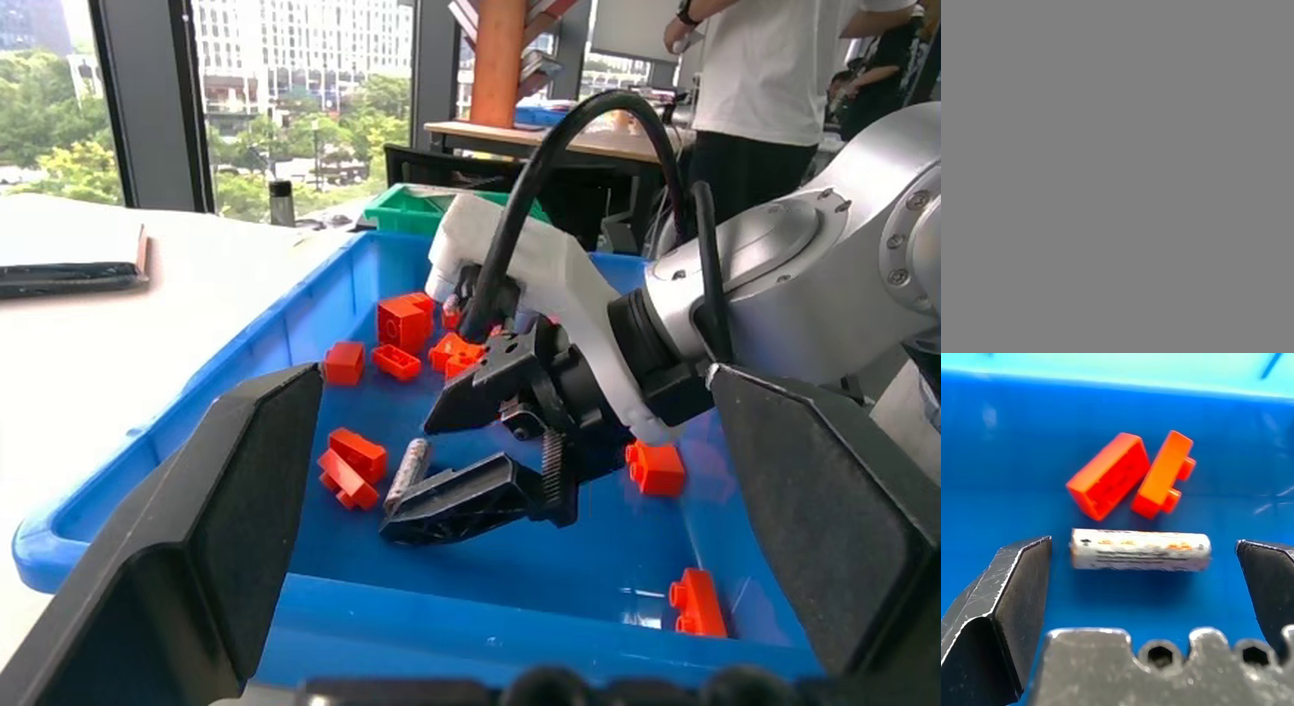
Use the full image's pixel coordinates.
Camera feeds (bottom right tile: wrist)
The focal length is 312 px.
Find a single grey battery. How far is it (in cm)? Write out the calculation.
Pixel: (1140, 550)
Endpoints: (1070, 548), (1209, 553)
Apparent span = √((1209 - 1070)² + (553 - 548)²) = 139 px
True span ≈ 5.6 cm
Depth = focal length · true span / apparent span = 312 · 5.6 / 139 = 12.6 cm
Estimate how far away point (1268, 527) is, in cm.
15.1
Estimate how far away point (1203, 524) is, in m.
0.146
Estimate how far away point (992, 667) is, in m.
0.063
